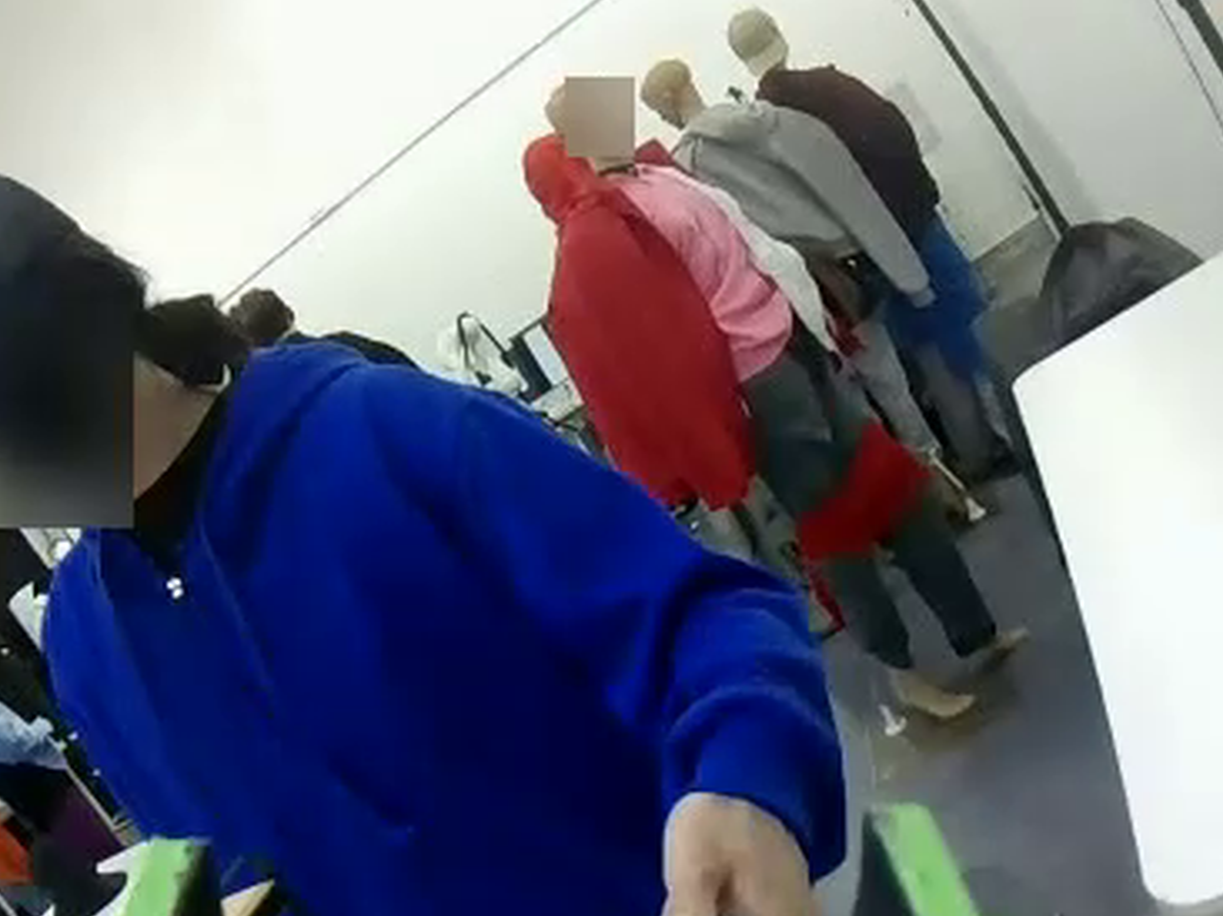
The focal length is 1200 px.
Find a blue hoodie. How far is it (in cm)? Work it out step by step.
Position in the image: (432, 680)
Opposite edges: (294, 901), (634, 489)
Apparent span = √((634 - 294)² + (901 - 489)²) = 534 px
Actual span ≈ 35.0 cm
Depth = focal length · actual span / apparent span = 1200 · 35.0 / 534 = 78.7 cm
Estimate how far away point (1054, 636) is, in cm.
248.2
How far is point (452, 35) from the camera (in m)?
5.259
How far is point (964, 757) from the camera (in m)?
2.328
